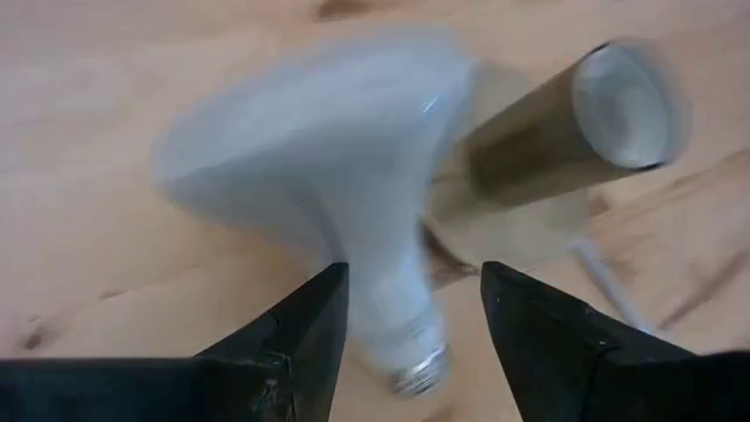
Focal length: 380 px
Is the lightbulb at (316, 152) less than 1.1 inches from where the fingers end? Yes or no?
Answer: no
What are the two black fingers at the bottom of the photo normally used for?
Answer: Gripping and picking up objects
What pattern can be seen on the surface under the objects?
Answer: Wood grain with dark knots
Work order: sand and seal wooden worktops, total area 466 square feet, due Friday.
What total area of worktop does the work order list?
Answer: The work order lists a total area of 466 square feet.
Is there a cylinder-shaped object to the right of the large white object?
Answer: Yes, there is a brownish-gold cylinder to its right.
